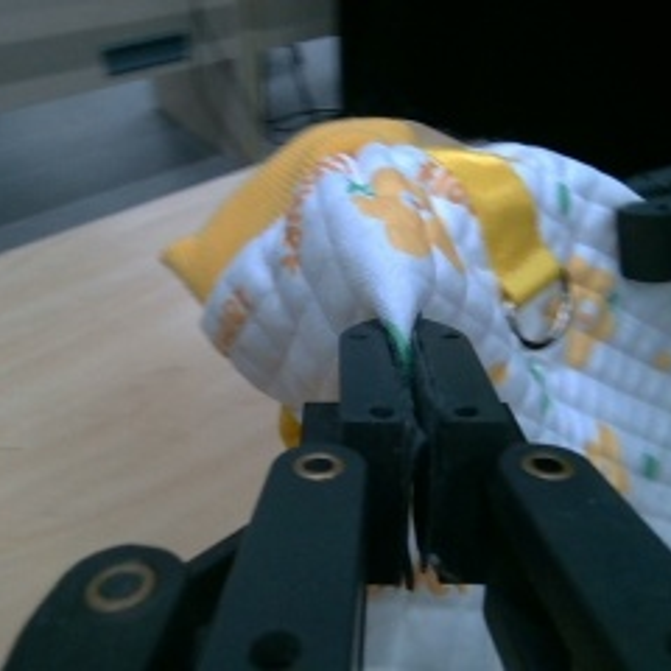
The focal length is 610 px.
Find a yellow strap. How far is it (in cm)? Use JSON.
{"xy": [527, 267], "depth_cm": 16.2}
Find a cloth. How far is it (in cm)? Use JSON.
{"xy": [381, 227], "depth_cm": 12.2}
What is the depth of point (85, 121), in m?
1.891
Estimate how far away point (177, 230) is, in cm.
48.7
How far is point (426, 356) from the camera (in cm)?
8.9
